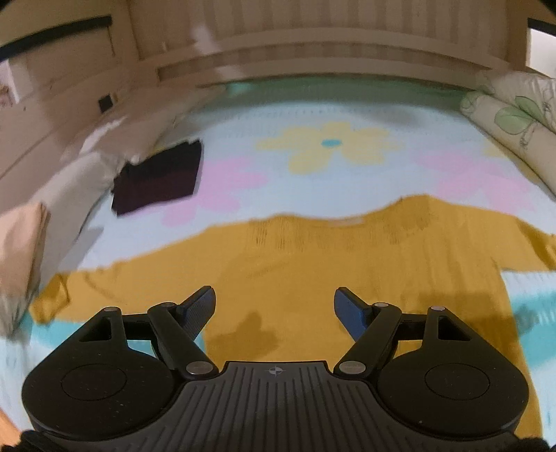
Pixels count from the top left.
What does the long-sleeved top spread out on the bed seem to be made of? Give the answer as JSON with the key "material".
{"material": "knit fabric"}

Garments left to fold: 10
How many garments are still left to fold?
There are 10 garments left to fold.

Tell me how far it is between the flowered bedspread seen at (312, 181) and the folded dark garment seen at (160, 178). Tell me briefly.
Somewhere around 30.4 cm.

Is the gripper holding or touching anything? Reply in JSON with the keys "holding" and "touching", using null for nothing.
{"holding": null, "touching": null}

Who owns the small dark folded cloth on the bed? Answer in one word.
Unknown

